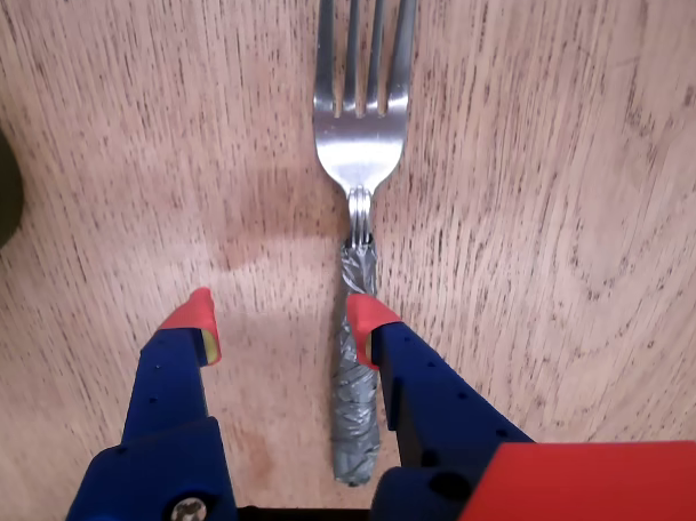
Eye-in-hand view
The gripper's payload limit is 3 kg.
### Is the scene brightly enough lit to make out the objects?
Yes, it's well lit.

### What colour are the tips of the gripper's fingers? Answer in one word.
Red

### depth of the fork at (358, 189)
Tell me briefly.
Estimated at 201 millimeters.

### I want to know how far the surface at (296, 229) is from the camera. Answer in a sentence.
I'd estimate 220 millimeters.

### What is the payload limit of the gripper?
3 kg

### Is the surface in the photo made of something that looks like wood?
Yes, it does.

